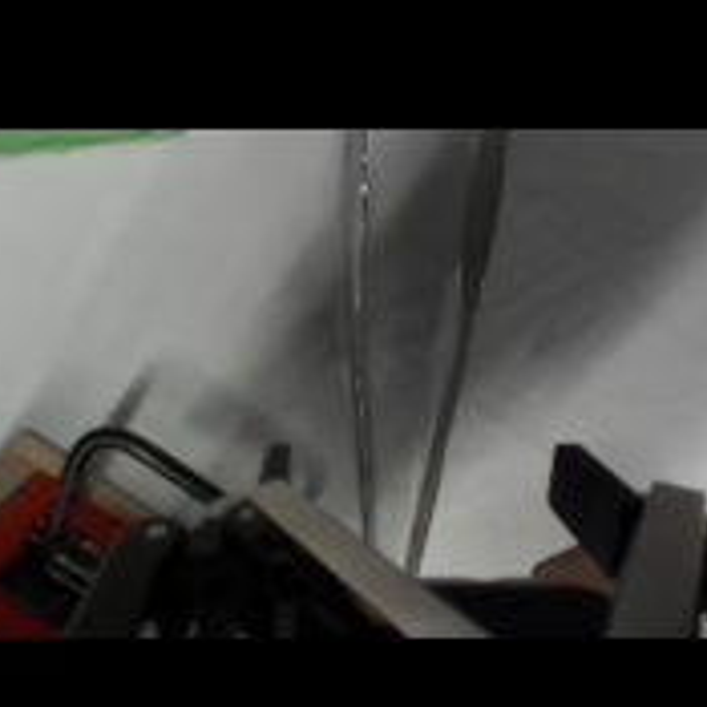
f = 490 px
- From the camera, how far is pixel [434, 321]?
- Approximately 9.2 in
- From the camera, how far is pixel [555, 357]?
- Approximately 9.6 in
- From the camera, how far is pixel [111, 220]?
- Approximately 8.2 in
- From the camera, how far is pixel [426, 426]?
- Approximately 9.6 in
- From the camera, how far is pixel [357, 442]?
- Approximately 9.6 in
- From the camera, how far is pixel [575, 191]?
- Approximately 8.9 in
